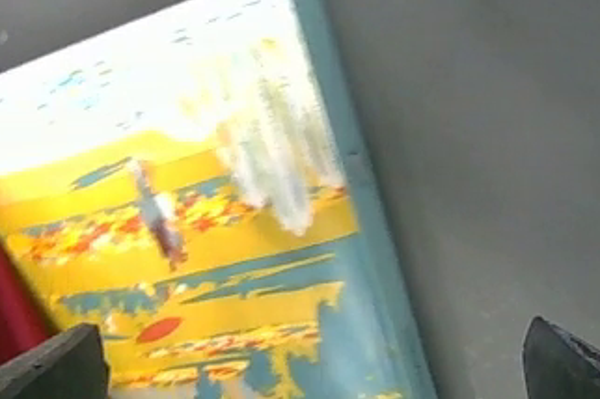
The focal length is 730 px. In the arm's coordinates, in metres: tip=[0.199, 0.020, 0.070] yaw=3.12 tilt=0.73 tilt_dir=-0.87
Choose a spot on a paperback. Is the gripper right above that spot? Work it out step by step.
Paperback: pixel (243, 288)
Going straight down, the gripper lands at: (429, 249)
Offset right in the image ≈ -0.043 m
Offset up in the image ≈ -0.012 m
Image right, in the arm's axes = (cos(yaw), sin(yaw)) = (cos(3.12), sin(3.12)) = (-1.000, 0.022)
Image up, in the arm's axes = (-sin(yaw), cos(yaw)) = (-0.022, -1.000)
Move = offset right × image right + offset up × image up = -0.043 × (-1.000, 0.022) + (-0.012) × (-0.022, -1.000) = (0.043, 0.011) m
New position = tip + move = (0.199, 0.020) + (0.043, 0.011) = (0.242, 0.031) m
Distance to move = √(0.043² + 0.011²) = 0.044 m
Lined up (within 0.02 m)? 0.044 ≥ 0.02, so no
